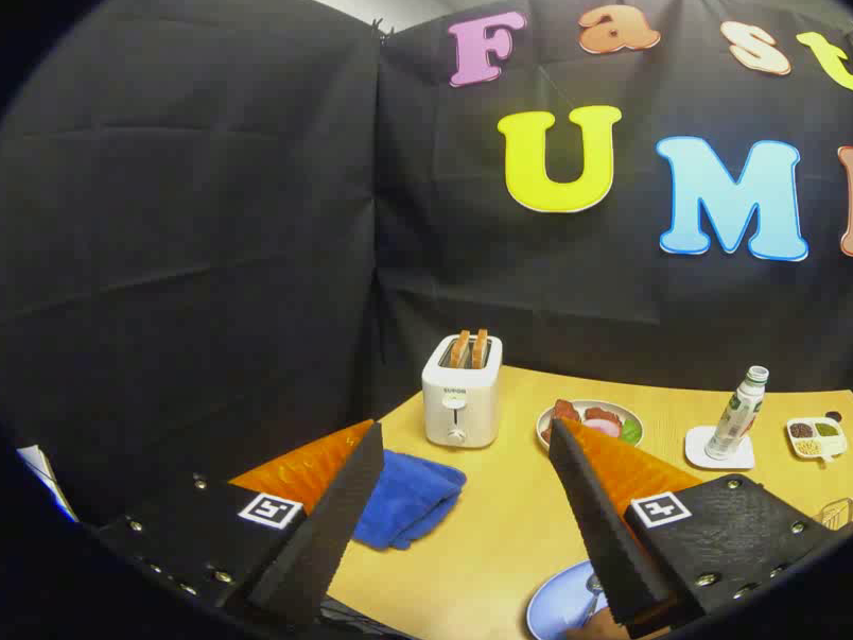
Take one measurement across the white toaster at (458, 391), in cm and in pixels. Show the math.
True span ≈ 11.3 cm
Edges: (423, 391), (497, 391)
Span in the image = 497 − 423 = 74 px
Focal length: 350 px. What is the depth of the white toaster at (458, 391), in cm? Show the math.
Distance = focal length × true span / span in the image = 350 × 11.3 / 74 = 53.4 cm
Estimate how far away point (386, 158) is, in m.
1.10
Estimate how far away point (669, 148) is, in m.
0.64
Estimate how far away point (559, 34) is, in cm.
73.4
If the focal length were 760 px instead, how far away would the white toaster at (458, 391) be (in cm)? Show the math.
Distance = focal length × true span / span in the image = 760 × 11.3 / 74 = 116.1 cm
